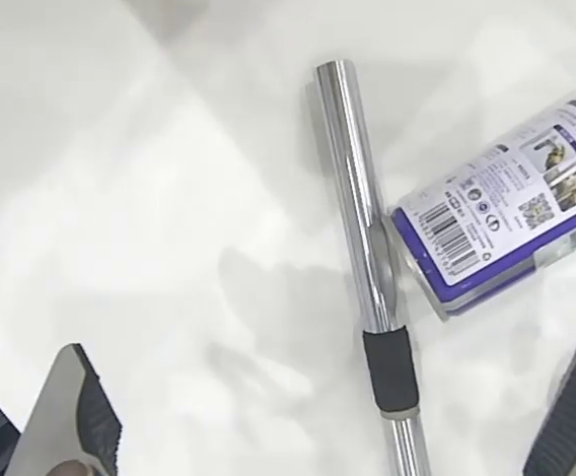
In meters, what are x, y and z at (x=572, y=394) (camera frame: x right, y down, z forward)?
(0.053, 0.030, 0.084)

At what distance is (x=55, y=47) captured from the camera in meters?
0.23

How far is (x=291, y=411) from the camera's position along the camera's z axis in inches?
8.47

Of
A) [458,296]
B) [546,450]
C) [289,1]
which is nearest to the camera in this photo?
[546,450]

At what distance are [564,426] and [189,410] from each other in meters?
0.18

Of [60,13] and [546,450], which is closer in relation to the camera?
[546,450]

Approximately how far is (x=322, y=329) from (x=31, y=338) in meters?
0.14

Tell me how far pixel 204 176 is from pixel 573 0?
16.1 centimetres

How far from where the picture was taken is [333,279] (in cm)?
20.7

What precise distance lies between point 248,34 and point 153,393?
0.528 ft

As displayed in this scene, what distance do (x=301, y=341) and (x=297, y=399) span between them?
1.05 inches

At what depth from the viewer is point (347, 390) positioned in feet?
0.69

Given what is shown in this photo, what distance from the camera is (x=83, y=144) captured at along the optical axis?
0.23 m

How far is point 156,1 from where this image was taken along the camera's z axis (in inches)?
8.50

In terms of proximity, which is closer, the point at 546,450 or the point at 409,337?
the point at 546,450

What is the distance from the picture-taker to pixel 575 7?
178 millimetres

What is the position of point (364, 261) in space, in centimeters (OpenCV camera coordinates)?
(3.0, 1.2, 19.6)

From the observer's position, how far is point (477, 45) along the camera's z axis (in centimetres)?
18.8

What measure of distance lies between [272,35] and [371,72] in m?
0.04

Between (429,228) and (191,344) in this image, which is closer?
(429,228)

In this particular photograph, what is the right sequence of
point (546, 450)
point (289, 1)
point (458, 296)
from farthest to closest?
point (289, 1), point (458, 296), point (546, 450)

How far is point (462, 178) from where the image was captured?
0.522ft

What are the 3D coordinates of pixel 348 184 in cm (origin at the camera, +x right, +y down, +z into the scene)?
(2.3, -1.9, 19.7)
